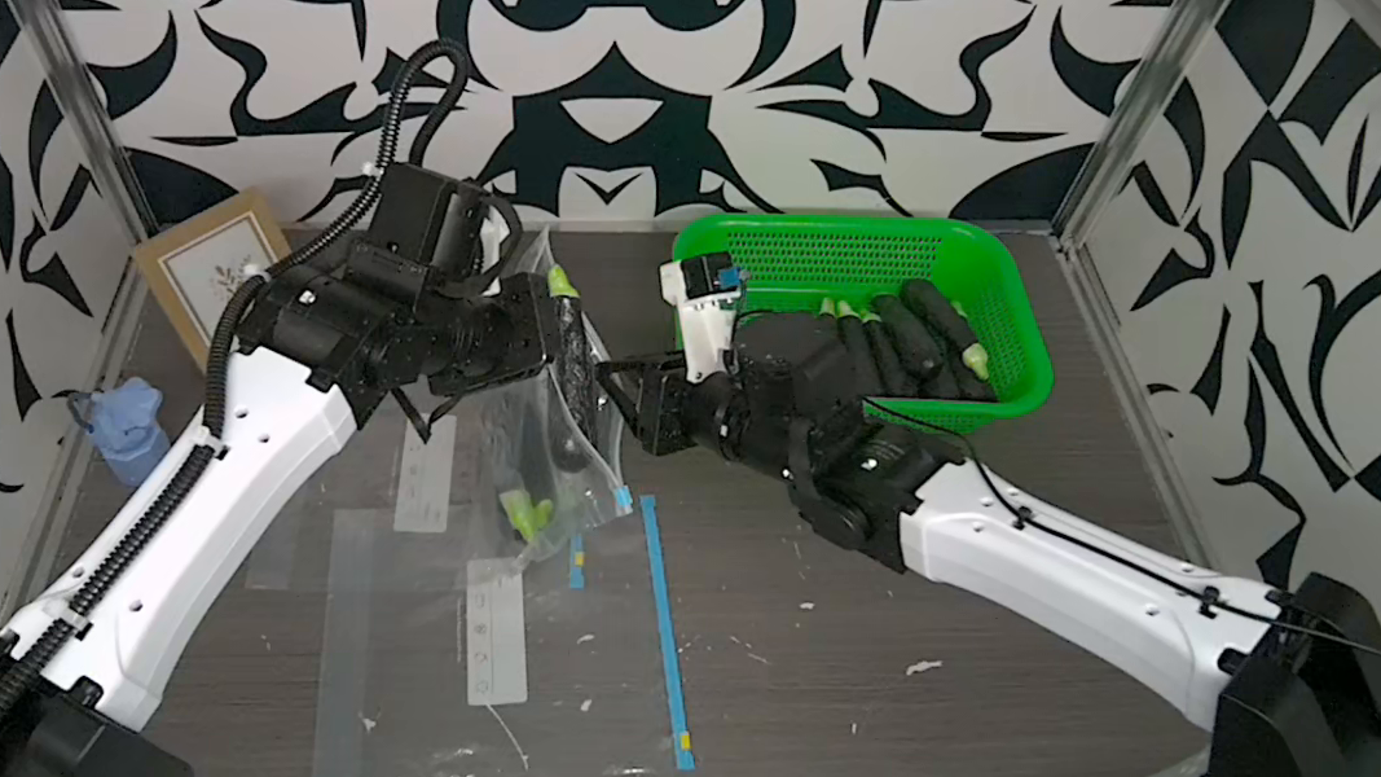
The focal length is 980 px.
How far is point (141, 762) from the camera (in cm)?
43.0
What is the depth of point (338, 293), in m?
0.536
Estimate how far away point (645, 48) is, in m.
1.080
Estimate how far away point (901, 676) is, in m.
0.883
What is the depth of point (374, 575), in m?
0.938
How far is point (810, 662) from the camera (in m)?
0.892
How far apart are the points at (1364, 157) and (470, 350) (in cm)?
77.8
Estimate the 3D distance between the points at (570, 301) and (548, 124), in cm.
44.0
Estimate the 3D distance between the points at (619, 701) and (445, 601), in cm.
18.6
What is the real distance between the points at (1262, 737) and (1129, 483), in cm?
65.7
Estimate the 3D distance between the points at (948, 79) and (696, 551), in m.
0.611
